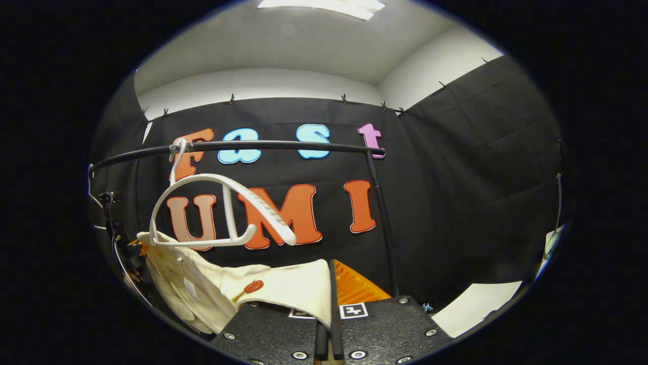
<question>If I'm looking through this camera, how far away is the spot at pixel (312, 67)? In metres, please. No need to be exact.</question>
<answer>1.75 m</answer>
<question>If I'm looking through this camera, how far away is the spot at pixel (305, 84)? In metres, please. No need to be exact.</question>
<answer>1.70 m</answer>
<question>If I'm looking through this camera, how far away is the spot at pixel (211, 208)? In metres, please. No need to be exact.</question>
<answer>0.65 m</answer>
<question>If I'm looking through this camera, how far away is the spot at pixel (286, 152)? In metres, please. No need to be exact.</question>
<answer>0.85 m</answer>
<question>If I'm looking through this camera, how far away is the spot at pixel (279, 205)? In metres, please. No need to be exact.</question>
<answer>0.76 m</answer>
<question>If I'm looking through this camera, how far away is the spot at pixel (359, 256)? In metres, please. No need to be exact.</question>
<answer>0.78 m</answer>
